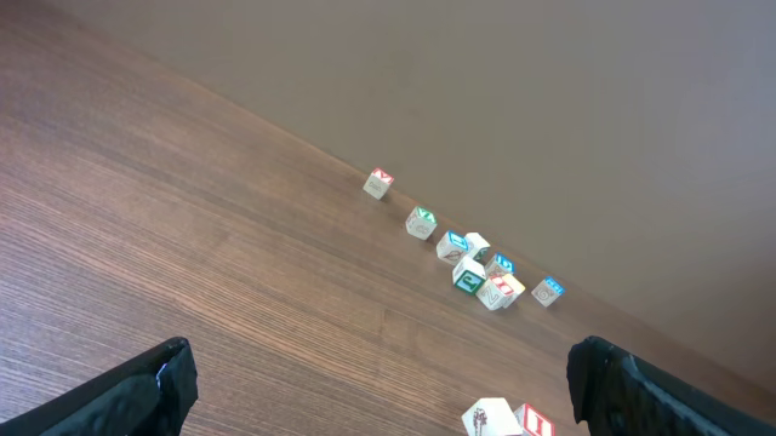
Prompt: Find the distance between the blue-faced cube near (469,277) and the camera. (in m) Round it.
Response: 0.49 metres

Prompt: how wide the blue-faced cube near (469,277) is? (in m) Round it.
Response: 0.04 metres

